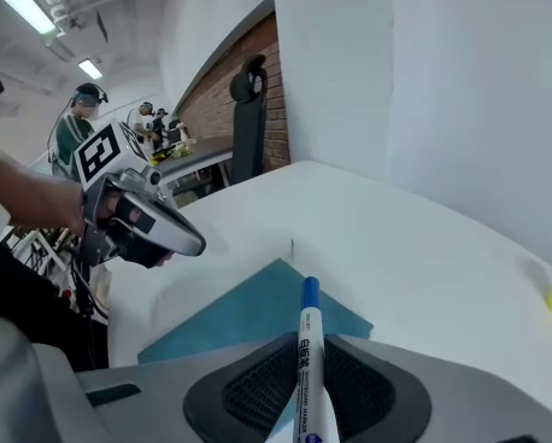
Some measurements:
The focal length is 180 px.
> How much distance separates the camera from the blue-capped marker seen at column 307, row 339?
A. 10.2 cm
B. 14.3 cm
A.
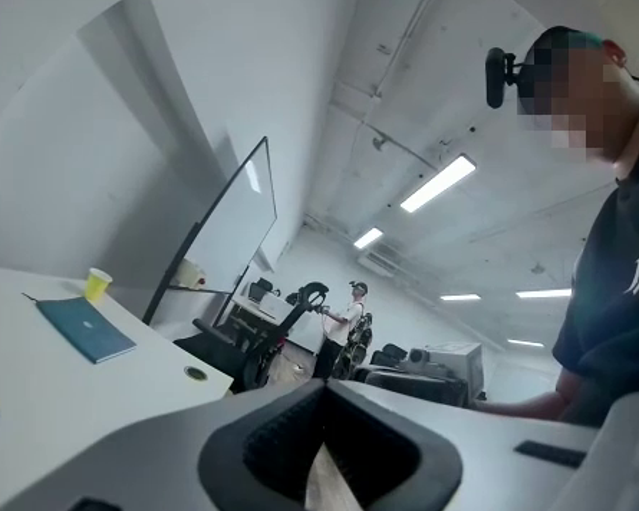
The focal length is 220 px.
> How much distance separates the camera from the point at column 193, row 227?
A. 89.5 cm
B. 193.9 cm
A.
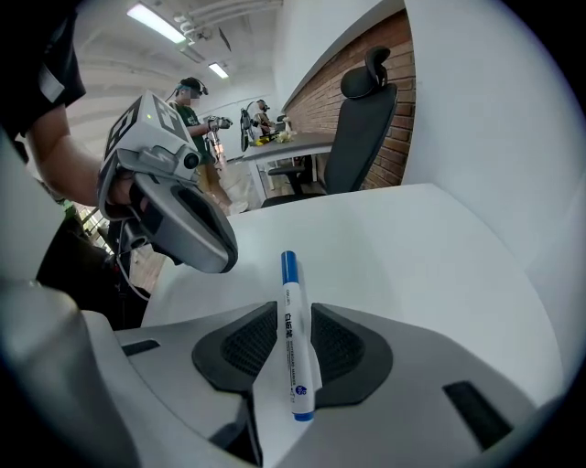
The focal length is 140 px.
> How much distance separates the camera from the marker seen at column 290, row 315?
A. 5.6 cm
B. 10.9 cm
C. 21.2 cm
B.
